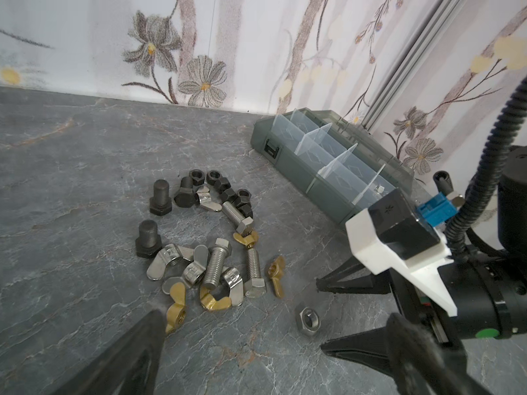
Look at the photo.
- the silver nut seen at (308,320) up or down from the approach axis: down
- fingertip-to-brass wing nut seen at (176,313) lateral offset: left: 85 millimetres
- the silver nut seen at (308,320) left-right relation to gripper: right
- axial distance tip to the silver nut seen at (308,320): 104 millimetres
